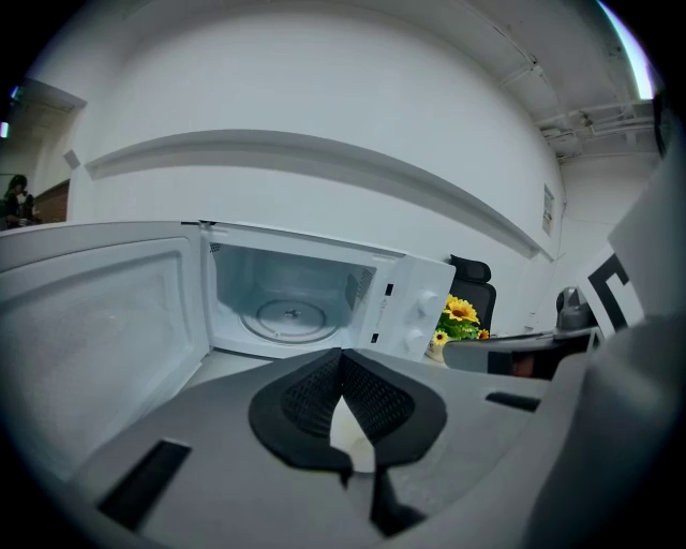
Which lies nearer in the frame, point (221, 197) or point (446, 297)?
point (446, 297)

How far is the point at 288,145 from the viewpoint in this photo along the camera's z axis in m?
0.743

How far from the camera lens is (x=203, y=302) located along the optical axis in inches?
8.80

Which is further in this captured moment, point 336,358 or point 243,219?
point 243,219

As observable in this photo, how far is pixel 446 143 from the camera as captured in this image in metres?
0.738

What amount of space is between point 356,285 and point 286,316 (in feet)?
0.619

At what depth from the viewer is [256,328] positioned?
30.2 centimetres

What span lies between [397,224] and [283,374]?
1036 mm

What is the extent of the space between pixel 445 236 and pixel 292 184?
107.2 cm

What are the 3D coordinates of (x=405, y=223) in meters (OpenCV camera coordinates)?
(0.404, -0.316, 0.976)

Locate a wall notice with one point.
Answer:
[547,208]

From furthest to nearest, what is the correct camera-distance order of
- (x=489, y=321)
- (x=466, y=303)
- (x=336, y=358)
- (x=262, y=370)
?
1. (x=489, y=321)
2. (x=466, y=303)
3. (x=336, y=358)
4. (x=262, y=370)

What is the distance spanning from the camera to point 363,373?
3.22 inches

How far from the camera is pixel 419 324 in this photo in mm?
270

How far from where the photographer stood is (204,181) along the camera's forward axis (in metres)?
0.725

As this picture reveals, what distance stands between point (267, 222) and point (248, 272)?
0.520 meters

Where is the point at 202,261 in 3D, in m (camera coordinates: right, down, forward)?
(-0.222, -0.018, 0.209)

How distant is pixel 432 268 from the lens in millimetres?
246
